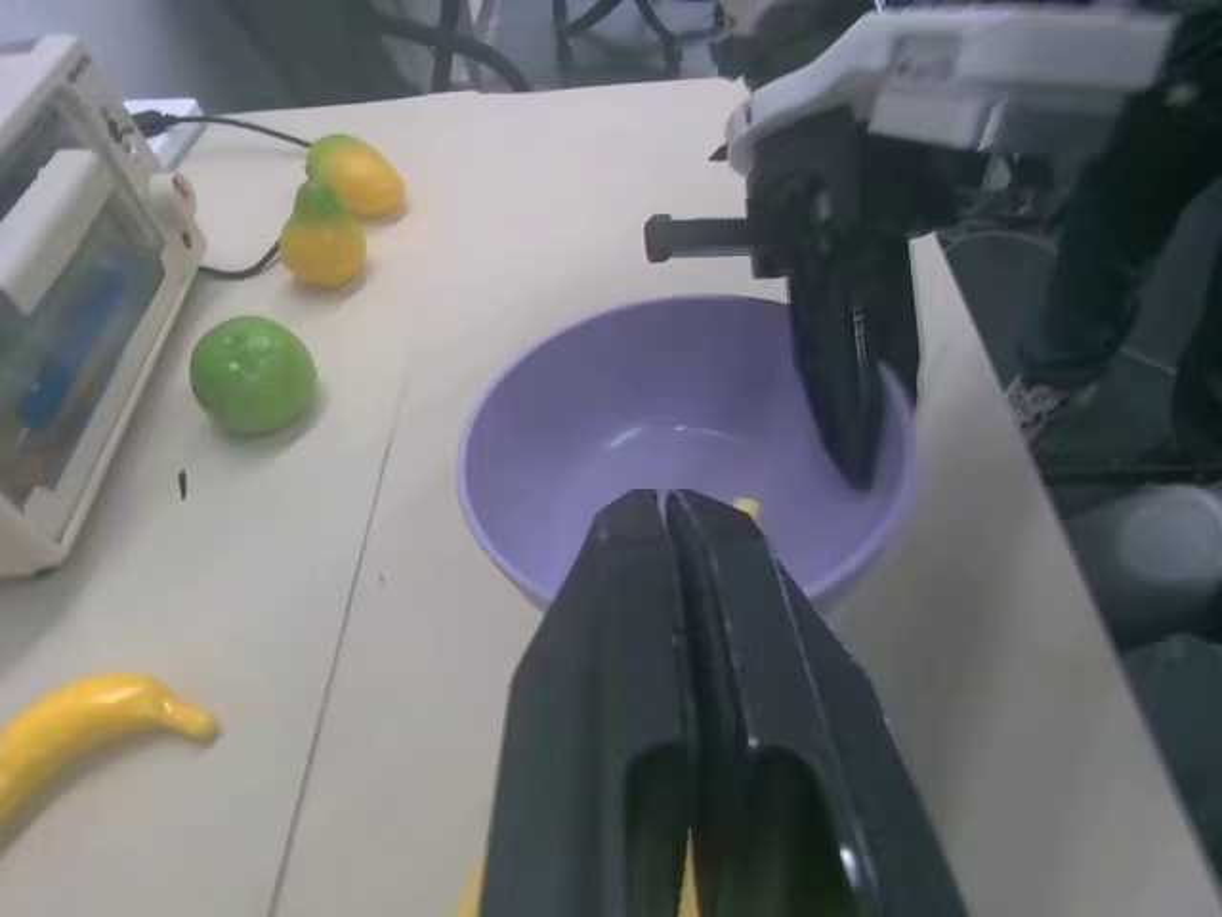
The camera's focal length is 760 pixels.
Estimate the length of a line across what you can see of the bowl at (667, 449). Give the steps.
Physical size ≈ 12.8 cm
Edge pixels: (460, 454), (913, 444)
Size in the image = √((913 − 460)² + (454 − 444)²) = 453 px
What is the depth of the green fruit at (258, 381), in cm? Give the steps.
Physical size ≈ 6.8 cm
Edge pixels: (209, 331), (296, 419)
Size in the image = √((296 − 209)² + (419 − 331)²) = 124 px
Depth = focal length × physical size / size in the image = 760 × 6.8 / 124 = 41.7 cm
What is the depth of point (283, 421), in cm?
44.2
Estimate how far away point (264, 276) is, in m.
0.56
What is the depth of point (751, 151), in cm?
21.9
